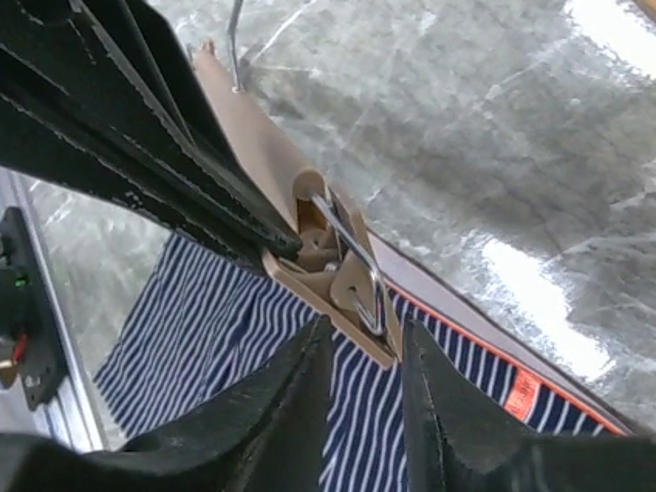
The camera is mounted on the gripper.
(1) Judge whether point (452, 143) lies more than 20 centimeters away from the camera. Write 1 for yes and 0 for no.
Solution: 1
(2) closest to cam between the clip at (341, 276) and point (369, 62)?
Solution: the clip at (341, 276)
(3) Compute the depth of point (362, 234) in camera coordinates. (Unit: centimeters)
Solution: approx. 16.2 centimeters
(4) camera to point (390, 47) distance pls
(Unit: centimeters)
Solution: approx. 29.7 centimeters
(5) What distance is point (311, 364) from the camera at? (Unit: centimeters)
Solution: approx. 12.7 centimeters
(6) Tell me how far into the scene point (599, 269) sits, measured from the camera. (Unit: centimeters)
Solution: approx. 21.6 centimeters
